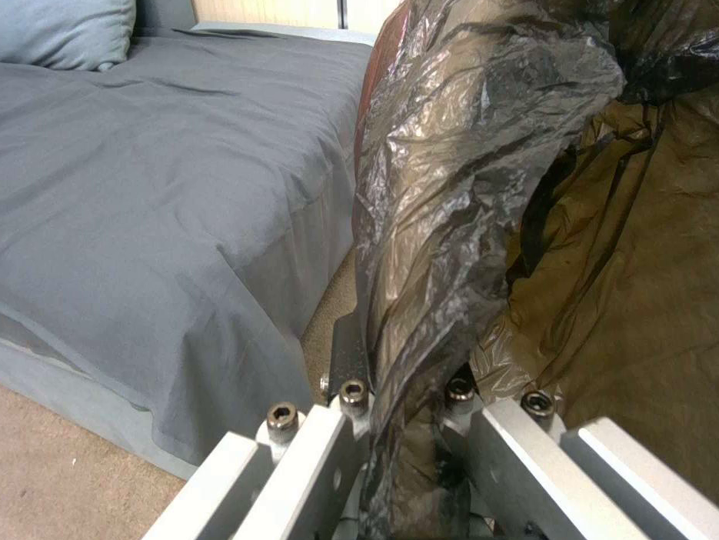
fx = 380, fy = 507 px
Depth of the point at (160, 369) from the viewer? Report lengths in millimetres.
336
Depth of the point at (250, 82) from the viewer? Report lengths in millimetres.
675
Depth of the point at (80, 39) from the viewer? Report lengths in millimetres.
759
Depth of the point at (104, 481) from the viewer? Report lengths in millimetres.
536
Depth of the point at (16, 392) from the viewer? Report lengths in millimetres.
621
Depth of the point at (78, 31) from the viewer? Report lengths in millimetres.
758
